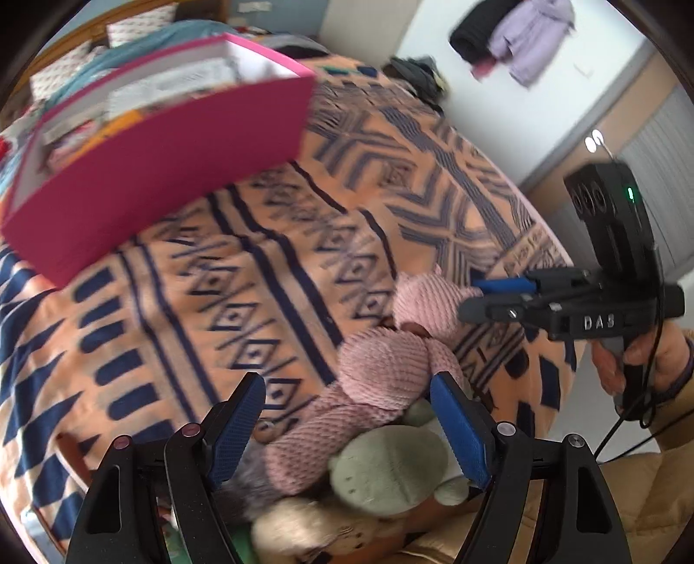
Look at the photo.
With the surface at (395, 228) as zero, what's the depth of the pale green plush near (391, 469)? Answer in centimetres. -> -12.8cm
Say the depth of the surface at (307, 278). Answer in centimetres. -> 20.8cm
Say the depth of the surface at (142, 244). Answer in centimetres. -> 17.7cm
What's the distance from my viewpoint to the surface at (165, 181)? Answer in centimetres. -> 16.2cm
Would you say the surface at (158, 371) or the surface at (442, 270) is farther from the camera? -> the surface at (442, 270)
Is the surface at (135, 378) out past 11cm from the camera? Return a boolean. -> true
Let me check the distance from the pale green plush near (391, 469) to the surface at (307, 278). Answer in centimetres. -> 15.0cm
